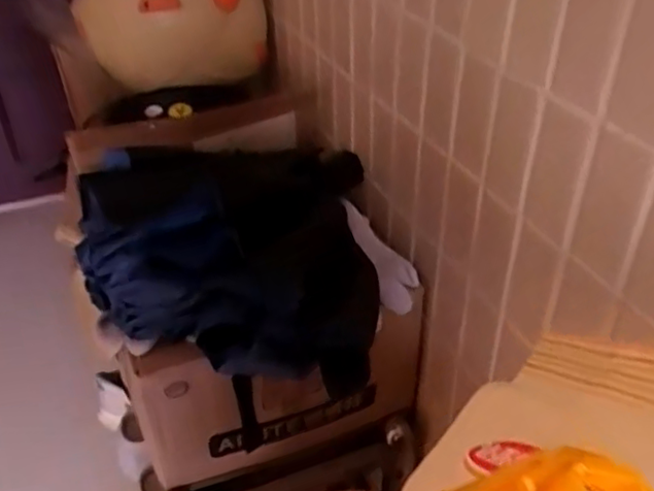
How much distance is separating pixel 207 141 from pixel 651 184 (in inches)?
19.48

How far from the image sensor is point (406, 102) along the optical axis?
23.73 inches

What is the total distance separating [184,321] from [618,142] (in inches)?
14.39

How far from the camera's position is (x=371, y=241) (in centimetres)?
67.2

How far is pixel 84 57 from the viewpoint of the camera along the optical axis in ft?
2.839

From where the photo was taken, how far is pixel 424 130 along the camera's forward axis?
584 millimetres

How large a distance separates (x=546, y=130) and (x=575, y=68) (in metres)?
0.052

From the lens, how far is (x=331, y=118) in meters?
0.785

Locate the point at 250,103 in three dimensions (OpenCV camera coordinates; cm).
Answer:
(-8.6, -16.0, 73.6)

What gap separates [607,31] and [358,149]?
37.9cm

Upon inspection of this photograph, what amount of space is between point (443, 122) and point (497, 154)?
66mm

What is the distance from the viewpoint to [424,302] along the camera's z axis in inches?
25.55

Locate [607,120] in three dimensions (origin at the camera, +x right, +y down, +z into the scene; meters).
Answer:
(0.167, -0.075, 0.388)

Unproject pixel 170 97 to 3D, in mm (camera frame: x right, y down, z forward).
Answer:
(-201, -190, 836)

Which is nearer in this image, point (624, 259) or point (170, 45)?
point (624, 259)

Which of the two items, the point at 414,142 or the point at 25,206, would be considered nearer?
the point at 414,142

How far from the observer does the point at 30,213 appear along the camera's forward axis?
2.399m

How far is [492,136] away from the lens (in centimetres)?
50.0

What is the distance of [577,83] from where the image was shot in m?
0.402

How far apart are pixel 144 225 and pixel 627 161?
0.389 m

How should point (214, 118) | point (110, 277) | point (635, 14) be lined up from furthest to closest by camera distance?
point (214, 118) → point (110, 277) → point (635, 14)

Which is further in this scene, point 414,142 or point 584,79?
point 414,142

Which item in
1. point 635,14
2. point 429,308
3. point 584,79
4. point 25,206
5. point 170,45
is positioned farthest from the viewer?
point 25,206
